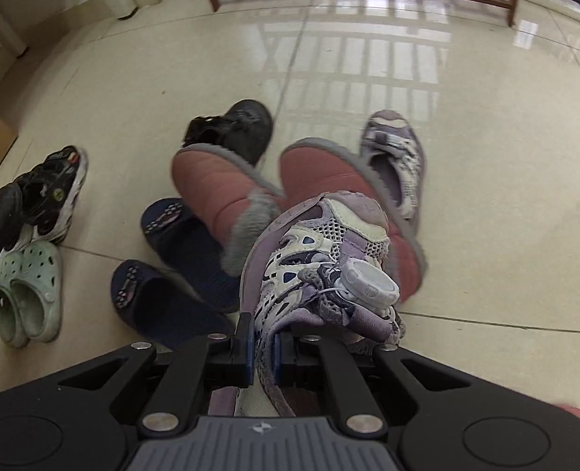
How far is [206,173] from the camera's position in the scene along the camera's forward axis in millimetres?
357

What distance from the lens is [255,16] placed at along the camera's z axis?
66.7 centimetres

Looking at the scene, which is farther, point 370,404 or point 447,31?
point 447,31

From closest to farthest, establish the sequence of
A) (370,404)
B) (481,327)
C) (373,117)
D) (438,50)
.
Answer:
(370,404) < (481,327) < (373,117) < (438,50)

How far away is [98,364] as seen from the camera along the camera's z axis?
0.07 m

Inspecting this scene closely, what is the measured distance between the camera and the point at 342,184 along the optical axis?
0.31 metres

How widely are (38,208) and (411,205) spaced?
0.56 m

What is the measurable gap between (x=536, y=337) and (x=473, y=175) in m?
0.23

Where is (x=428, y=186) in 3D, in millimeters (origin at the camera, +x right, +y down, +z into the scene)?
(185, -64, 436)

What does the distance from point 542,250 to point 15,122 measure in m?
1.22

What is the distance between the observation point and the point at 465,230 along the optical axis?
0.40 meters

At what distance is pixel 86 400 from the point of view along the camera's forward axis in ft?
0.18

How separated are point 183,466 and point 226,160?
35.4 centimetres

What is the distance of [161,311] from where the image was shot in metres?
0.39

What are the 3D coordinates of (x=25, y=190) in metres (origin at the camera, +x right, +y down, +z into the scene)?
(-0.460, -0.079, 0.476)

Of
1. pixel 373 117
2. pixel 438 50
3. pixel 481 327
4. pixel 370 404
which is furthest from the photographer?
pixel 438 50

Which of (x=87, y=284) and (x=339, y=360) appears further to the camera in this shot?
(x=87, y=284)

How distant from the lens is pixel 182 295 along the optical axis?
1.302 feet

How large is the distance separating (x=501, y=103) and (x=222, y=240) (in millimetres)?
495

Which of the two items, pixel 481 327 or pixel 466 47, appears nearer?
pixel 481 327

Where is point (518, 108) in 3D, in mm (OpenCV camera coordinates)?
(388, -209, 463)

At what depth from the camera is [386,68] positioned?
0.54 m

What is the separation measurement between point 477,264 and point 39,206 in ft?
2.12
